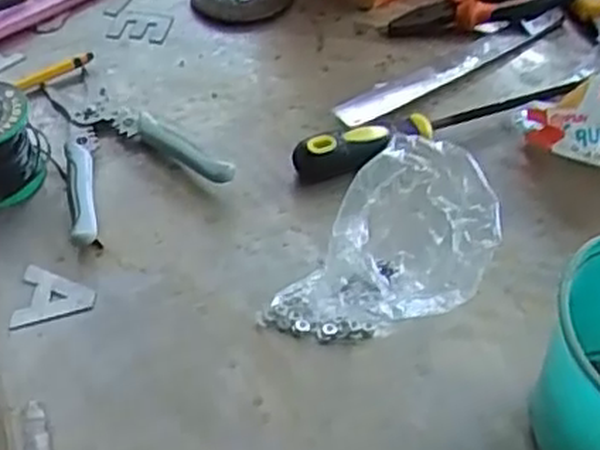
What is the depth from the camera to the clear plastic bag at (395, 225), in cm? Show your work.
Edges: (457, 144), (324, 342)
True span across the line of sight ~ 13.8 cm
Apparent span = sqrt((457 - 324)**2 + (342 - 144)**2) = 239 px
Focal length ~ 800 px
Depth = focal length * true span / apparent span = 800 * 13.8 / 239 = 46.2 cm
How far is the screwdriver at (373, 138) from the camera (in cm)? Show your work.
Edges: (294, 166), (583, 79)
True span across the line of sight ~ 23.1 cm
Apparent span = sqrt((583 - 294)**2 + (166 - 79)**2) = 302 px
Depth = focal length * true span / apparent span = 800 * 23.1 / 302 = 61.2 cm
